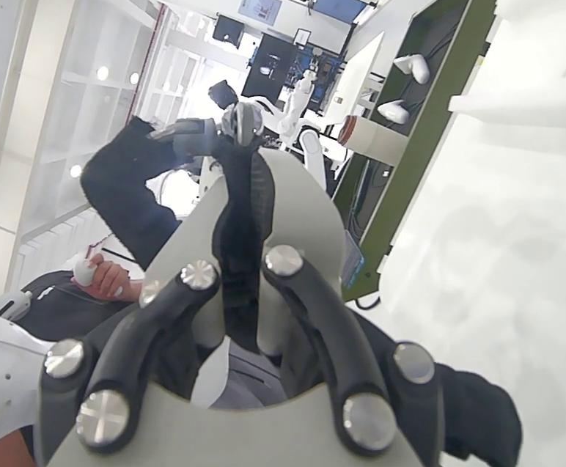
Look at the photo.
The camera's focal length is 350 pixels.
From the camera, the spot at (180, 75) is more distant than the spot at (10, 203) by 2.07 m.
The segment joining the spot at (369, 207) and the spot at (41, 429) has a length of 0.87 m.
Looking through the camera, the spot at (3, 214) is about 4.05 m away.
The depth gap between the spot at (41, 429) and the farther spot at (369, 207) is 0.83 m.
